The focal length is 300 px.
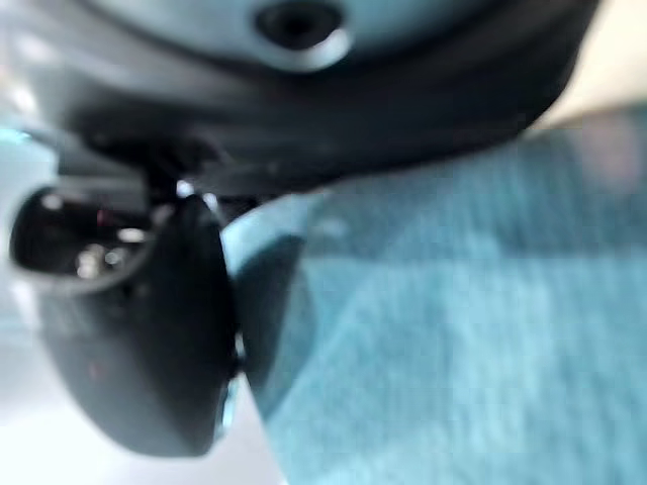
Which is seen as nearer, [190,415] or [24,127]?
[24,127]

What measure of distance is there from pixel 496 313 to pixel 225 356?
3.03 inches

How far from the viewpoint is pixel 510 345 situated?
0.268 ft

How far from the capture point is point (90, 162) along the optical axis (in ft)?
0.197

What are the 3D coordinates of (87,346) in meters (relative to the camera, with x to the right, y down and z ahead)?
(-0.048, 0.019, 0.062)

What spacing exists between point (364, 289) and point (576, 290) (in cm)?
5.1

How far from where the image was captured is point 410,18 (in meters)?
0.041

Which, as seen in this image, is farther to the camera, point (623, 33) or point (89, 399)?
point (623, 33)

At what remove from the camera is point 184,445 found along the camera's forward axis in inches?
3.23

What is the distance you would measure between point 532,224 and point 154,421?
0.110 metres

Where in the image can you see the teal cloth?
(475, 333)

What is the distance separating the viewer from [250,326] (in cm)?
10.2

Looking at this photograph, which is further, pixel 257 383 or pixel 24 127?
pixel 257 383

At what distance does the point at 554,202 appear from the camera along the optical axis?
80 millimetres

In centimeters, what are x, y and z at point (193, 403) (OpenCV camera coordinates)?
(-3.3, 3.9, 7.9)

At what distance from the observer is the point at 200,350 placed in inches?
3.08

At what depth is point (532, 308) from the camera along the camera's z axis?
0.076 metres
